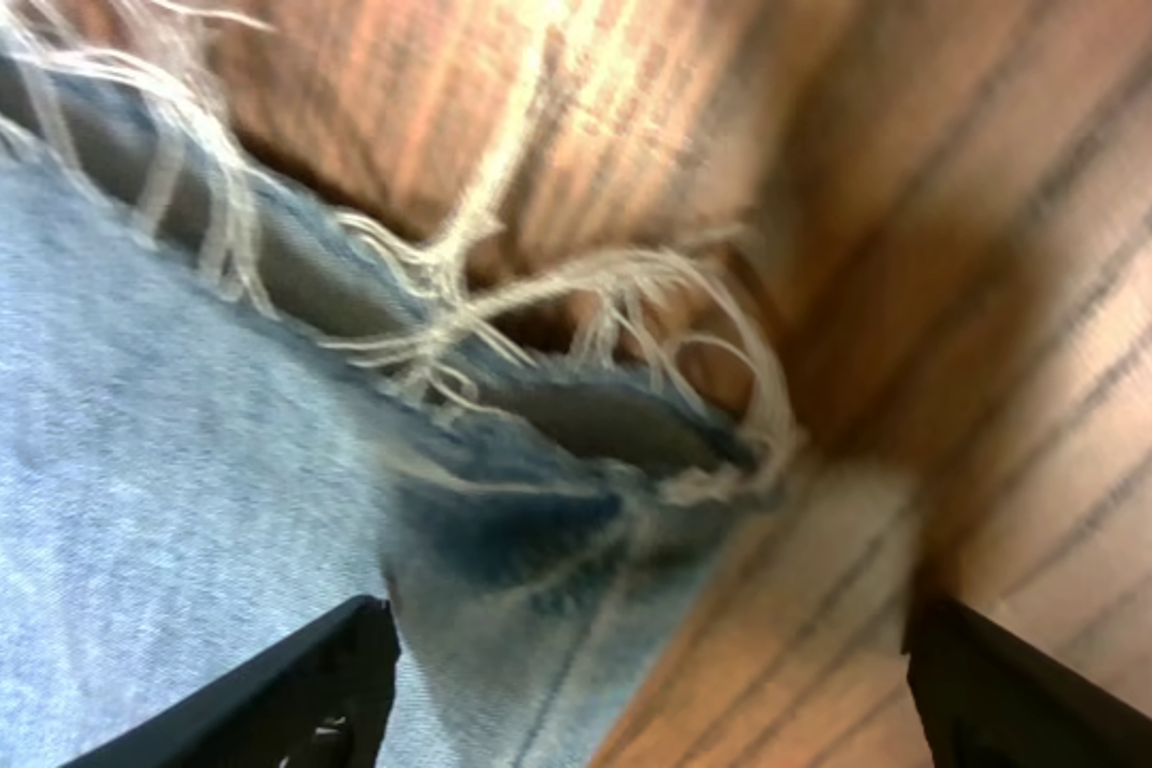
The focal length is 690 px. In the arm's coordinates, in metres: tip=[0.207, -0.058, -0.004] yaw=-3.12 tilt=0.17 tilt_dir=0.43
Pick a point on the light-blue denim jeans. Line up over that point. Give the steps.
Light-blue denim jeans: at (225, 487)
Going straight down, the gripper lands at: (655, 617)
Offset right in the image: about -0.064 m
Offset up in the image: about 0.014 m
Image right, in the arm's axes = (cos(yaw), sin(yaw)) = (cos(-3.12), sin(-3.12)) = (-1.000, -0.022)
Image up, in the arm's axes = (-sin(yaw), cos(yaw)) = (0.022, -1.000)
Move = offset right * image right + offset up * image up = -0.064 * (-1.000, -0.022) + 0.014 * (0.022, -1.000) = (0.064, -0.013) m
Goal = tip + move = (0.207, -0.058) + (0.064, -0.013) = (0.271, -0.071) m
Distance to move = sqrt(0.064^2 + (-0.013)^2) = 0.065 m
Already lined up (within 0.02 m)? 0.065 >= 0.02, so no
